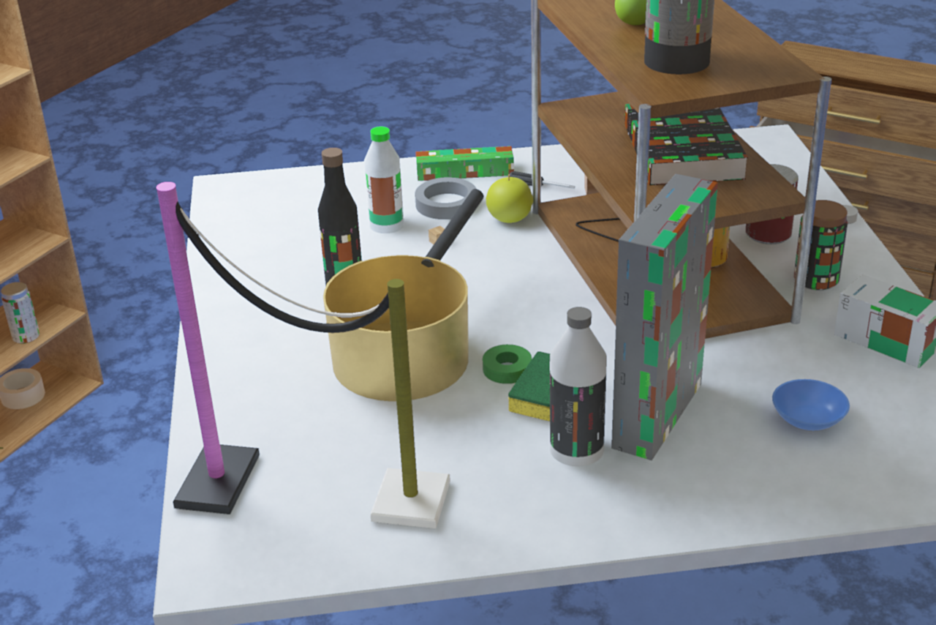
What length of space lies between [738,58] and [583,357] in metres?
0.497

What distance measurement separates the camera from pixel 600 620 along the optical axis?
2.618 meters

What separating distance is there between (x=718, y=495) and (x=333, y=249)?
69.9cm

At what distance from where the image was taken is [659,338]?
1.562 metres

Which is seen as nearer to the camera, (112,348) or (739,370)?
(739,370)

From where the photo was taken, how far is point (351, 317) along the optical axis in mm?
1902

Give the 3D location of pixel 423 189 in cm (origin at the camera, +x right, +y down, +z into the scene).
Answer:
(-7.7, -21.1, 224.9)

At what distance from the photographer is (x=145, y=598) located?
2.708 m

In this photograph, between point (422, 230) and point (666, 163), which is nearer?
point (666, 163)

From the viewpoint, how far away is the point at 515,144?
4.424 metres

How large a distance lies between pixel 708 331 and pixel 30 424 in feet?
6.383

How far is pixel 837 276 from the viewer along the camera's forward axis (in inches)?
77.89

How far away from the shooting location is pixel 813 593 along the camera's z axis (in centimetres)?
266.0

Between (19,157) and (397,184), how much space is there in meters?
1.256

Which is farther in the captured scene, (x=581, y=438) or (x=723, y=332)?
(x=723, y=332)

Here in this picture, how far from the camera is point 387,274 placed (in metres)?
1.900

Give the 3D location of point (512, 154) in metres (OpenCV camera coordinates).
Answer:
(0.079, -0.278, 2.319)
